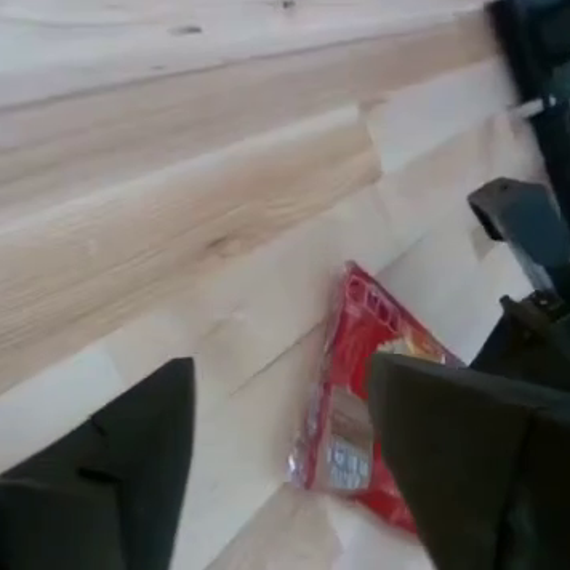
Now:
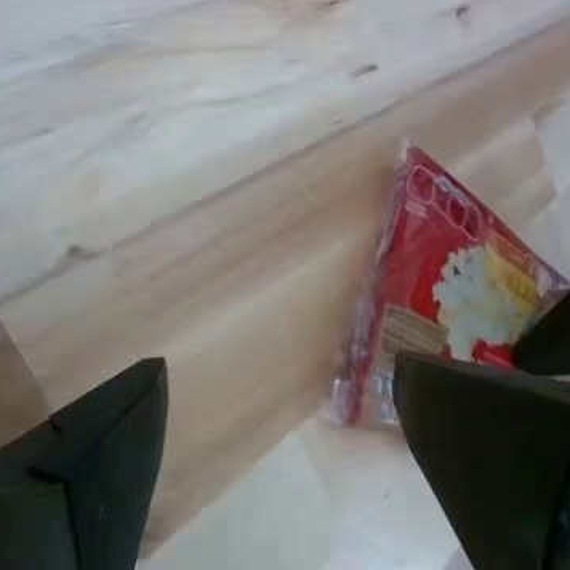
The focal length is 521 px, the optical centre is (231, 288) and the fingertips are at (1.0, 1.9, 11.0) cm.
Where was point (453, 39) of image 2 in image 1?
[278, 24]
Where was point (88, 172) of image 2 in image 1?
out of view
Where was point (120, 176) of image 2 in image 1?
out of view
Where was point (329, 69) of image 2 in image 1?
[151, 21]
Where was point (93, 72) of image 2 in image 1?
out of view
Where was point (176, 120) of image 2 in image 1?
out of view
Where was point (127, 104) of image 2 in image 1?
out of view
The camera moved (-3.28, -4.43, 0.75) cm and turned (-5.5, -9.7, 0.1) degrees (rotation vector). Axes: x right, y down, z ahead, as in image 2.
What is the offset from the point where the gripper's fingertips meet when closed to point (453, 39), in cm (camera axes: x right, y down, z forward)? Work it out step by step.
In image 1: (278, 24)
Lens distortion: small
With the camera's turn undone = (278, 24) rotated by (5.5, 9.7, -0.1) degrees = (374, -52)
Shift in y = -52 - 39 = -91 px
Pixels from centre = -52 - 288 = -340 px
Depth = (focal length · move down - pixels from centre · move ahead) / shift = (521 · (-4.43) - (-340) · 0.75) / (-91) = (-2308.03 - (-255)) / (-91) = -2053.03 / (-91) = 22.6 cm
Right of the camera ≈ 9.8 cm
Down from the camera ≈ -11.0 cm
From the fingertips = (right, down, depth) - fingertips = (9.8, -11.0, 22.6) - (1.0, 1.9, 11.0) = (8.8, -12.9, 11.6) cm
Would the fingertips close on that exact spot? no
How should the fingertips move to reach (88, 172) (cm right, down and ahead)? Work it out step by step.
In image 1: out of view, so can't triangulate
Depth ≈ 13.4 cm
Right of the camera = (x - centre x) · depth / focal length = (88 - 231) · 13.4 / 521 = -3.7 cm
Down from the camera = (y - centre y) · depth / focal length = (172 - 288) · 13.4 / 521 = -3.0 cm
From the fingertips = (right, down, depth) - fingertips = (-3.7, -3.0, 13.4) - (1.0, 1.9, 11.0) = (-4.7, -4.9, 2.4) cm
Would the fingertips close on that exact spot? no
